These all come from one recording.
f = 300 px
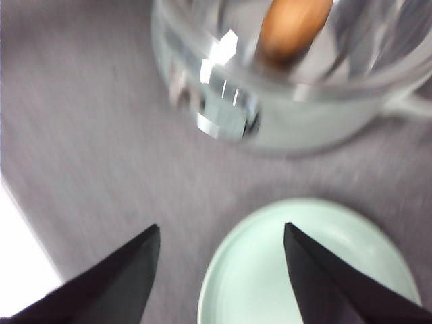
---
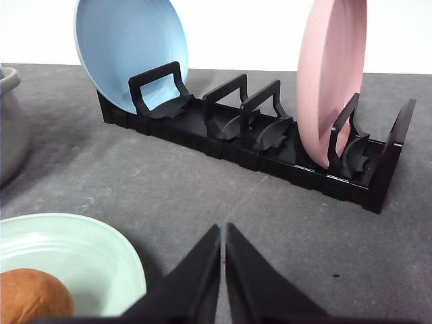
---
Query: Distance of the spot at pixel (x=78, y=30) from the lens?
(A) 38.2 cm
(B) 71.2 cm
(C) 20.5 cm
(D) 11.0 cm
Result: A
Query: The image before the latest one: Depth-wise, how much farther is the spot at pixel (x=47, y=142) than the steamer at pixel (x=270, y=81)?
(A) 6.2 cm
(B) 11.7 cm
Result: B
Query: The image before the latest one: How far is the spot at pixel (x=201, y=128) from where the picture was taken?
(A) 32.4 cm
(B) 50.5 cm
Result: A
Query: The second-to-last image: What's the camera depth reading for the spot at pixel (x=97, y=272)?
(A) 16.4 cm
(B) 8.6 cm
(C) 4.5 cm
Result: B
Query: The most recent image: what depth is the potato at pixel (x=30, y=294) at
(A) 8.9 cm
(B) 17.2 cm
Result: B
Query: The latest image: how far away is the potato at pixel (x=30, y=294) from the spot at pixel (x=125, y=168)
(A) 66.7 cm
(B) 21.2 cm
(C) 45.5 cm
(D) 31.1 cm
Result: B
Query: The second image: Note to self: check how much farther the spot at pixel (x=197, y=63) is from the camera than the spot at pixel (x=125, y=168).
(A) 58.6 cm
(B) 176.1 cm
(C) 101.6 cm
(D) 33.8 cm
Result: D
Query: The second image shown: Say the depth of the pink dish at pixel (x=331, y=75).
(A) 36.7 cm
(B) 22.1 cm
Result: A
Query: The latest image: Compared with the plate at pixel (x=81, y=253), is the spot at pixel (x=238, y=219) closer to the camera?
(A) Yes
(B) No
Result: B
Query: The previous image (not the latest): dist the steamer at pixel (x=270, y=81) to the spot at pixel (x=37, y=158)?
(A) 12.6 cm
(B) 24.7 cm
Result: B
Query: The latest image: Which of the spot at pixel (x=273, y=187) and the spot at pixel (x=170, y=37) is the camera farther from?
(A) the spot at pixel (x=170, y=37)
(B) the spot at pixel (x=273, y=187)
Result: A
